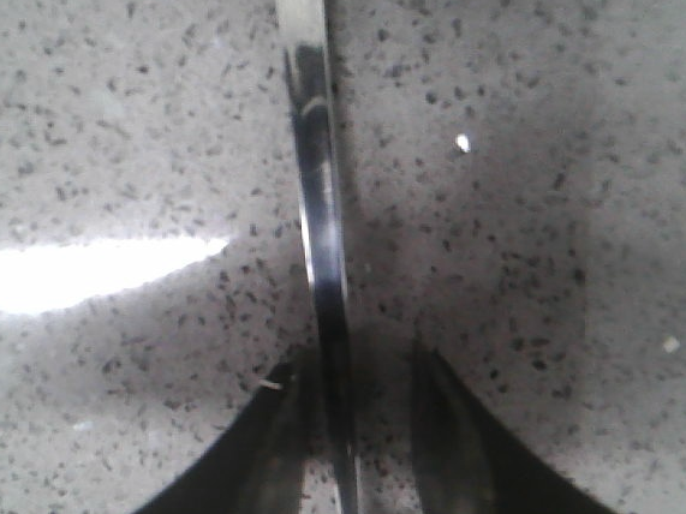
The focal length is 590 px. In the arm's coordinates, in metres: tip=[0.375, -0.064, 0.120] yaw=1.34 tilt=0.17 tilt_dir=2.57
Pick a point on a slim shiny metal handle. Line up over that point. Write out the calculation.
Slim shiny metal handle: pixel (312, 151)
Spot straight below the gripper: (362, 384)
Error right in the image ≈ -0.009 m
Error up in the image ≈ 0.049 m
Image right, in the arm's axes = (cos(yaw), sin(yaw)) = (cos(1.34), sin(1.34)) = (0.229, 0.973)
Image up, in the arm's axes = (-sin(yaw), cos(yaw)) = (-0.973, 0.229)
Move = error right × image right + error up × image up = -0.009 × (0.229, 0.973) + 0.049 × (-0.973, 0.229) = (-0.050, 0.002) m
Goal = tip + move = (0.375, -0.064) + (-0.050, 0.002) = (0.325, -0.062) m
Length of the move = √((-0.050)² + 0.002²) = 0.050 m
Lined up to begin with (within 0.02 m)? 0.050 ≥ 0.02, so no
